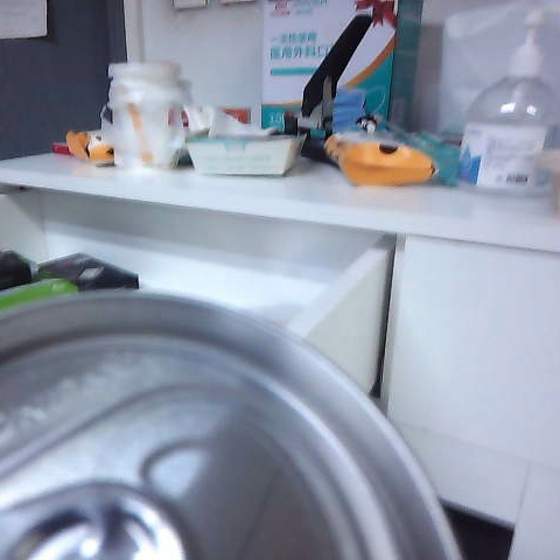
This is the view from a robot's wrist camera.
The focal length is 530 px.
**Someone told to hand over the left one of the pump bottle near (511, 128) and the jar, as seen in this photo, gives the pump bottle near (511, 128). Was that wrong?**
yes

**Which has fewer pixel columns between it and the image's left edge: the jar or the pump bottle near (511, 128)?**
the jar

